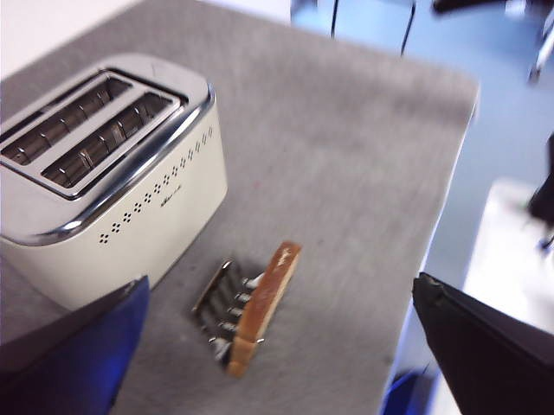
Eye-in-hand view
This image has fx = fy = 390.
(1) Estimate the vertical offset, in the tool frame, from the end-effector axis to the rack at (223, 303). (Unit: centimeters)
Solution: 19.6 centimeters down
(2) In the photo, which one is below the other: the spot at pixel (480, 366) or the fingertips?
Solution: the spot at pixel (480, 366)
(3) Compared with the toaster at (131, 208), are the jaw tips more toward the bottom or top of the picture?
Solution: bottom
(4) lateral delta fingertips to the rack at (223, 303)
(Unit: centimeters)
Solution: 7.1 centimeters left
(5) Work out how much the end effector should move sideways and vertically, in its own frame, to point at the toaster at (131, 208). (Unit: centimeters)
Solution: 13.8 centimeters left, then 5.4 centimeters down
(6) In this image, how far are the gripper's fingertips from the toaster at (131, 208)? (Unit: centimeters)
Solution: ~26.6 centimeters
